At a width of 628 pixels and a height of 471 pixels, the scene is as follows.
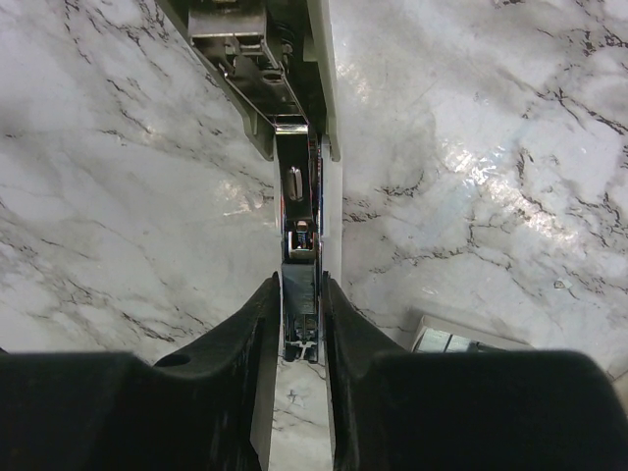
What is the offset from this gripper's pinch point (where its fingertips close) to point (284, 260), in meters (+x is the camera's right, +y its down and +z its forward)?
(-0.006, -0.011, 0.000)

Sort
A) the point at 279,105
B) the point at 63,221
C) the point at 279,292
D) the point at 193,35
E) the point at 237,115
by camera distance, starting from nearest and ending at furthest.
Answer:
the point at 193,35 → the point at 279,105 → the point at 279,292 → the point at 237,115 → the point at 63,221

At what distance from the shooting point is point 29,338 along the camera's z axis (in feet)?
0.693

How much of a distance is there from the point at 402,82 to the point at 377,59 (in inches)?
0.56

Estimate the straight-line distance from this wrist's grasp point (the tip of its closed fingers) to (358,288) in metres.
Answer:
0.043

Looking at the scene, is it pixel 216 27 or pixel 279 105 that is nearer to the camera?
pixel 216 27

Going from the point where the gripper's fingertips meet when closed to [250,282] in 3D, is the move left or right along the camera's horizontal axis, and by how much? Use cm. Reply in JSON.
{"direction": "left", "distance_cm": 2.6}

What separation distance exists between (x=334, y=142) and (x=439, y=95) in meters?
0.052

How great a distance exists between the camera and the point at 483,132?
0.524ft

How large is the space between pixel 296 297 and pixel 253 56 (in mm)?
95

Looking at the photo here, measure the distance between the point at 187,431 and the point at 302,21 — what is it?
3.26 inches

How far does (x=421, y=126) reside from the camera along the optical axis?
16.2cm

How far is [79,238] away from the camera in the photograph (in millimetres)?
193

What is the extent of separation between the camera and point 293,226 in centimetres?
14.3

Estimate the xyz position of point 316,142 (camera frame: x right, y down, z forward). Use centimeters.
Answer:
(0.0, -3.3, 13.4)

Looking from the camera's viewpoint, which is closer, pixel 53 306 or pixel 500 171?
pixel 500 171

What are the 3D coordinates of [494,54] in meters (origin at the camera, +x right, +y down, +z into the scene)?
(0.071, -0.073, 0.152)

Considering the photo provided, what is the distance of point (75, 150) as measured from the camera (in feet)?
0.595

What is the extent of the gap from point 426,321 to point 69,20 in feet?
0.682

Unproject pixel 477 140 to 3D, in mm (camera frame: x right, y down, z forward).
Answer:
(67, -41, 161)

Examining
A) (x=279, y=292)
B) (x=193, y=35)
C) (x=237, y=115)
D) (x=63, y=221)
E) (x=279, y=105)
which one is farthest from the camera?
(x=63, y=221)

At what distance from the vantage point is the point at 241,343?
86 mm

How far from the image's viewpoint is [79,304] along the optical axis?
20.2 cm

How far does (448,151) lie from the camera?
0.163 metres

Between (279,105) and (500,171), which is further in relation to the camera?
(500,171)

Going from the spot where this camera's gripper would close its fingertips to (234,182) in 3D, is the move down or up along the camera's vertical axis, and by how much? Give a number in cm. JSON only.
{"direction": "up", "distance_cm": 4.5}

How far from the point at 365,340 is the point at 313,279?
6.5 cm
